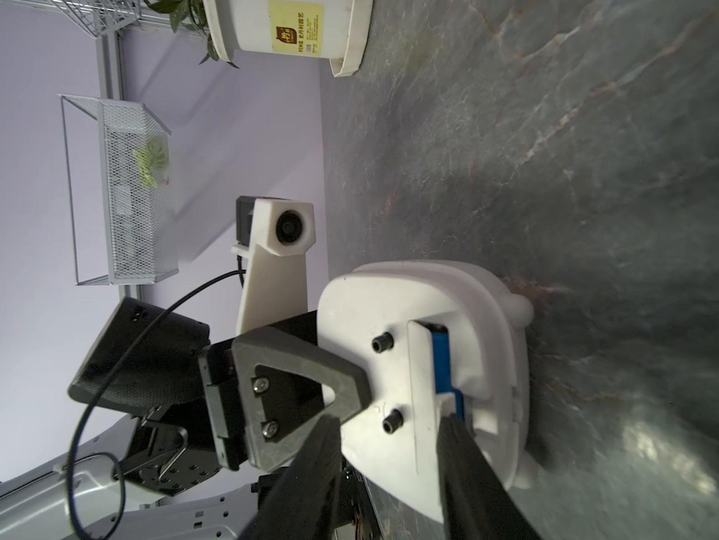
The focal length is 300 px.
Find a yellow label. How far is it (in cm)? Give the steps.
Location: (294, 18)
Edges: (270, 26), (322, 29)
Span in the image = √((322 − 270)² + (29 − 26)²) = 52 px
Actual span ≈ 4.9 cm
Depth = focal length × actual span / span in the image = 300 × 4.9 / 52 = 28.3 cm
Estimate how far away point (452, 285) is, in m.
0.107
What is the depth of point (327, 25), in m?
0.300
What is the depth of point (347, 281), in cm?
13.0
